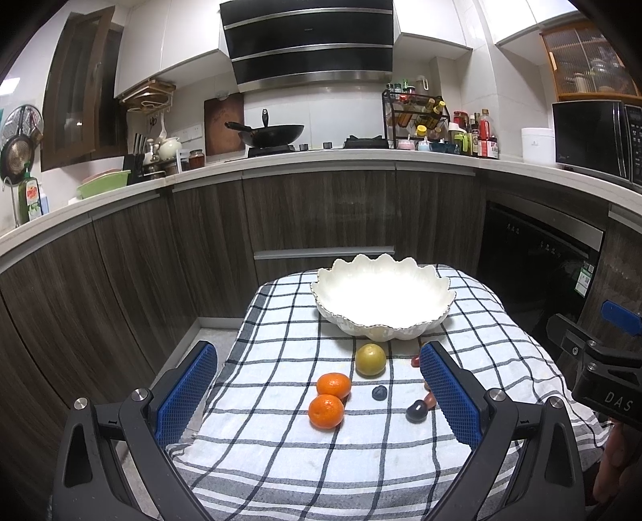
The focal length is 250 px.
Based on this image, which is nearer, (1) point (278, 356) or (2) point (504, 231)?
(1) point (278, 356)

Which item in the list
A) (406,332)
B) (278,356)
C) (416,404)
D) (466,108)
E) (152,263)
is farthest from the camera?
(466,108)

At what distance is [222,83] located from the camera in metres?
1.106

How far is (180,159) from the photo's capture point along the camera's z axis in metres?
1.203

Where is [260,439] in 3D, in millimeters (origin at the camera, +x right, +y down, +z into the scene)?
(-71, 209, 252)

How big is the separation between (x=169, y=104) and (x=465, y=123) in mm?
1747

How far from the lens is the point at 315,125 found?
1246 mm

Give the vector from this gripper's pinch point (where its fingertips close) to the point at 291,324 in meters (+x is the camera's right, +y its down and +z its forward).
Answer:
(-0.052, 0.067, 0.347)

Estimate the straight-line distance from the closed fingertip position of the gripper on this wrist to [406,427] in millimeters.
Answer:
231

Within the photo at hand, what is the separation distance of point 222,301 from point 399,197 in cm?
92.5

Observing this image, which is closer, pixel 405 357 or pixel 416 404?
pixel 416 404

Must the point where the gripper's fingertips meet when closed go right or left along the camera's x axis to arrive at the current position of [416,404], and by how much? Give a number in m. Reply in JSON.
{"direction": "right", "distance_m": 0.126}

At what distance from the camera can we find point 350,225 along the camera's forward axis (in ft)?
3.098

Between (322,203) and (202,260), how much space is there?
0.597 metres

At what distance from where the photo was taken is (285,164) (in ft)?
2.794

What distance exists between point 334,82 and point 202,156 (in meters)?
0.911

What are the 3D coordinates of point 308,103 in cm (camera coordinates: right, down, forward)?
(-5.3, -98.8, 118.2)

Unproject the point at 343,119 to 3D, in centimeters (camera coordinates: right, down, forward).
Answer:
(14.8, -89.2, 121.9)

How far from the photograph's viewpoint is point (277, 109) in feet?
3.956

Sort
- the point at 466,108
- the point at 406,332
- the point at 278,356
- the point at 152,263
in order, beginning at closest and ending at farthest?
the point at 406,332 → the point at 278,356 → the point at 152,263 → the point at 466,108

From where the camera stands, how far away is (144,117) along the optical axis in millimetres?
1101

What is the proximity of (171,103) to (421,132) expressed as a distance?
1.503 m

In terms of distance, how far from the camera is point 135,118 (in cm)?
105.9

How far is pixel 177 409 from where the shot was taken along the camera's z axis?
0.221 feet

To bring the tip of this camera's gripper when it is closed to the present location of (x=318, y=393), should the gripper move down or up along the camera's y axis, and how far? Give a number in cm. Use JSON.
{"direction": "down", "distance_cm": 12.5}

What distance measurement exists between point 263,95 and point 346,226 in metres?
1.005

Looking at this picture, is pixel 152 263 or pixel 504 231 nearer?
pixel 504 231
